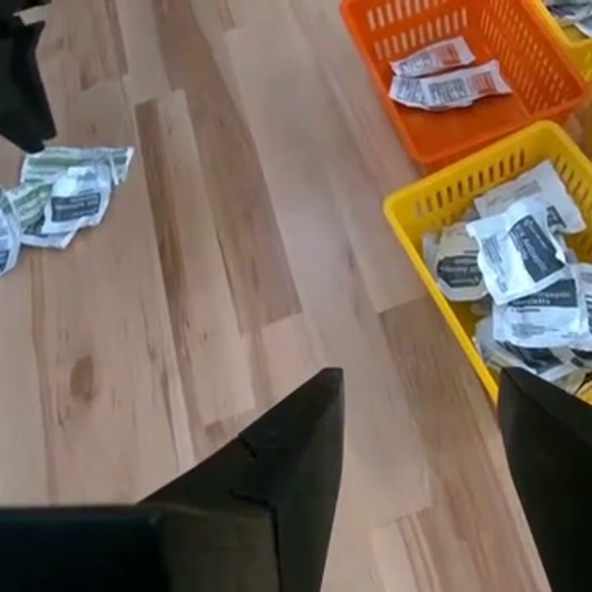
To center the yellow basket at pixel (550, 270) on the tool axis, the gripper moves 8 cm right and 3 cm down.
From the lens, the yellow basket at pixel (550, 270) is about 29 cm away.
